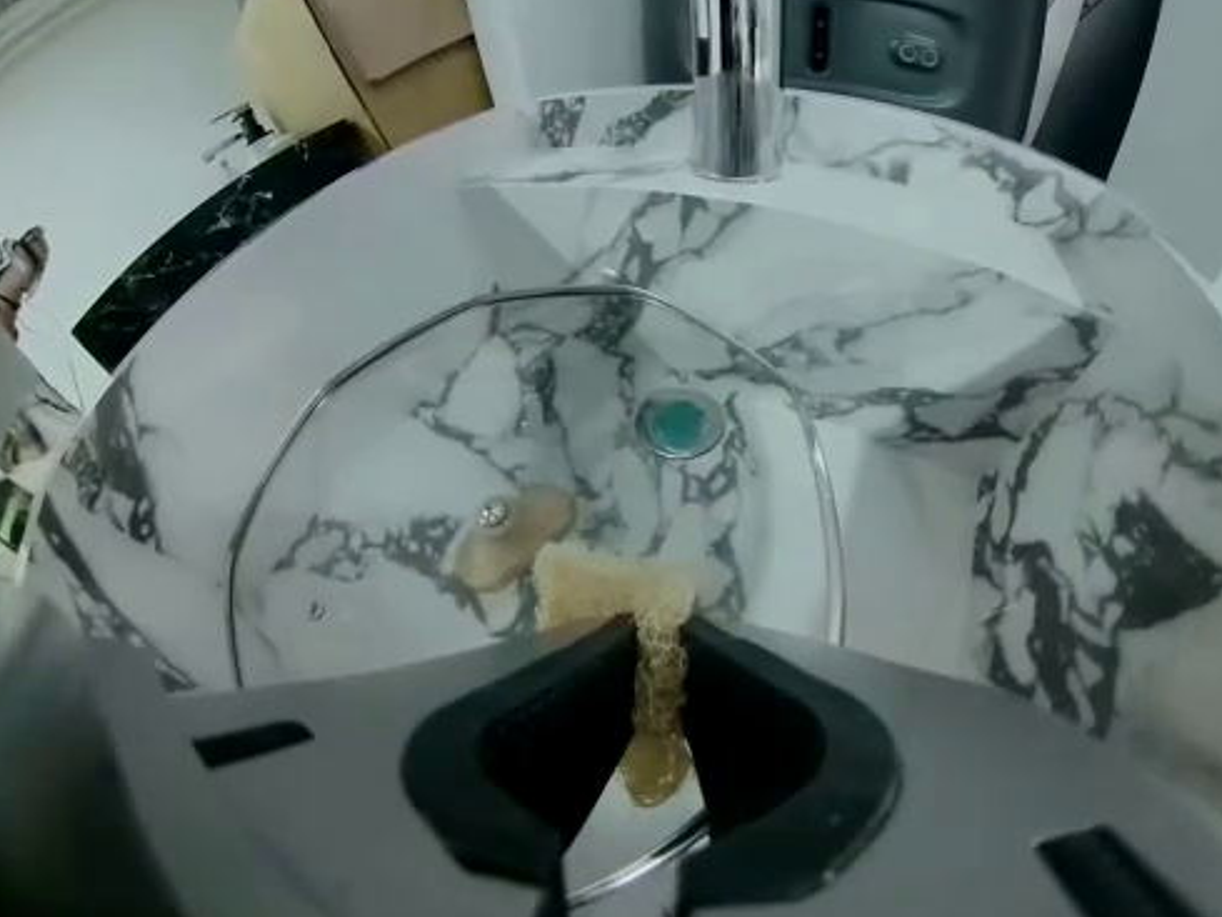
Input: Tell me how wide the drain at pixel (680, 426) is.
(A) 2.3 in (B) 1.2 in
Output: (A)
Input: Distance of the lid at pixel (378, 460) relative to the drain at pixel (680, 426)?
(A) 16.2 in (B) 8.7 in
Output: (B)
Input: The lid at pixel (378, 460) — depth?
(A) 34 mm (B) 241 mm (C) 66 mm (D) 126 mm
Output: (B)
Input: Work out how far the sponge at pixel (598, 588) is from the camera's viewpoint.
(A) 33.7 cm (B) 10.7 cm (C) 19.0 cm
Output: (B)
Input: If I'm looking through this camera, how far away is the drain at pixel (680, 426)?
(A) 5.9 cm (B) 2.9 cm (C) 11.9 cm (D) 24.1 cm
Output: (D)
